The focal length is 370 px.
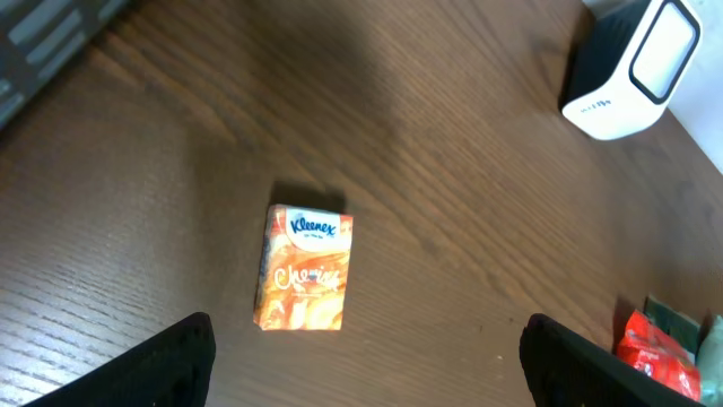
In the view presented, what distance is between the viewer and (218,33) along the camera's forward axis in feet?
0.76

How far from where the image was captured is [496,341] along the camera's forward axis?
13.25 inches

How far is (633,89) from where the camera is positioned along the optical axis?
0.35 m

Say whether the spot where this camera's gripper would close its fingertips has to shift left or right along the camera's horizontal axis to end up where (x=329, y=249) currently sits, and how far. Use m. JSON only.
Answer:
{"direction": "left", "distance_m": 0.021}

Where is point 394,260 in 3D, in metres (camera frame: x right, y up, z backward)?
(0.024, -0.044, -0.289)

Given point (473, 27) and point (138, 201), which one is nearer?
point (138, 201)

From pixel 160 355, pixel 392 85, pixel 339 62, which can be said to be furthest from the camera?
pixel 392 85

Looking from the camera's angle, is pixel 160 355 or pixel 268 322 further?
pixel 268 322

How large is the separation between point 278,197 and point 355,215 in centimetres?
5.9

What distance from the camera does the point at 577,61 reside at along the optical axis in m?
0.40

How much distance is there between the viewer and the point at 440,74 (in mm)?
317

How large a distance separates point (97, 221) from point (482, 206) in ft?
0.95

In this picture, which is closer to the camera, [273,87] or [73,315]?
[73,315]

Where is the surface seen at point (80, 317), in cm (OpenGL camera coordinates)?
(-15.2, -6.0, -19.5)

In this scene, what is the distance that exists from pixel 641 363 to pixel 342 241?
0.38 m

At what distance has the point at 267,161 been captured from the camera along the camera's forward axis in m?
0.24

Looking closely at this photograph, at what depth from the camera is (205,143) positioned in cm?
22.7

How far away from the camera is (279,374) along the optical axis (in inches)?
9.57

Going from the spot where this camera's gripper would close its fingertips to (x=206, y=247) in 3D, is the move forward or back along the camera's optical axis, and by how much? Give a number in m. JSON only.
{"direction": "forward", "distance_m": 0.130}

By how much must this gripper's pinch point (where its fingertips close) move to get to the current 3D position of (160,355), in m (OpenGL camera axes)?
(-0.041, 0.003, 0.021)

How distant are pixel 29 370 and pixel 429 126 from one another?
29.8 centimetres

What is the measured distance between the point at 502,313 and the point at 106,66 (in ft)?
1.16

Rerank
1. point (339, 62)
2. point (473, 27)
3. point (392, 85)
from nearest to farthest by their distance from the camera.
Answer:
point (339, 62) < point (392, 85) < point (473, 27)

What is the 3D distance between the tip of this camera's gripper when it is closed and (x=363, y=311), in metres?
0.18

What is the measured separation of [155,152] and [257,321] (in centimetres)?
11.8

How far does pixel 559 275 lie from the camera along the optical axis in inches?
15.09

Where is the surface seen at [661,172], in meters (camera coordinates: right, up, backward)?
(0.404, 0.043, -0.493)
